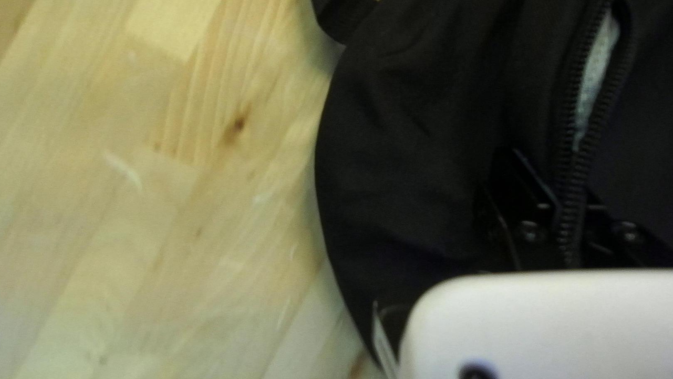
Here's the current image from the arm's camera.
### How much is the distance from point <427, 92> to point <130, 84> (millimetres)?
From point <427, 92> to point <130, 84> it is 126 millimetres.

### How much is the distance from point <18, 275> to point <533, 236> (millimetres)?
From point <18, 275> to point <533, 236> it is 199 millimetres.

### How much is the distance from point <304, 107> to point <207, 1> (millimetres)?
From point <304, 107> to point <207, 1> it is 66 millimetres.

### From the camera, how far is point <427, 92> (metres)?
Point <427, 92> appears at a camera distance of 0.182 metres.

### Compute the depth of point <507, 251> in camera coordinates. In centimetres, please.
The distance from the camera to point <507, 251> is 11.4 centimetres.

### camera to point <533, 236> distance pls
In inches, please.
The camera is separated from point <533, 236> by 4.7 inches.

